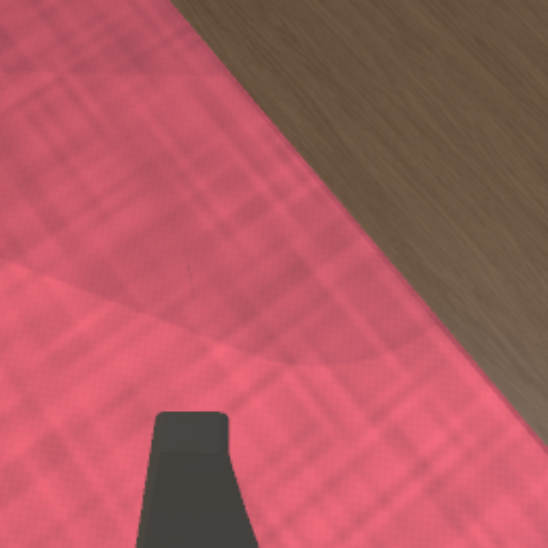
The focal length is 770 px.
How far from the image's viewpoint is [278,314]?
0.592ft

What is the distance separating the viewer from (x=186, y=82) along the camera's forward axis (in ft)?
0.63

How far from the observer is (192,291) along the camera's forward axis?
18.0cm

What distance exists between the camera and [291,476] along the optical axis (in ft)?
0.56

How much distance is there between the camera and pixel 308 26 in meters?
1.06

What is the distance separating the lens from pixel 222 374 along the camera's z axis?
0.577 ft

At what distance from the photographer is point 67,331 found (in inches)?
6.89
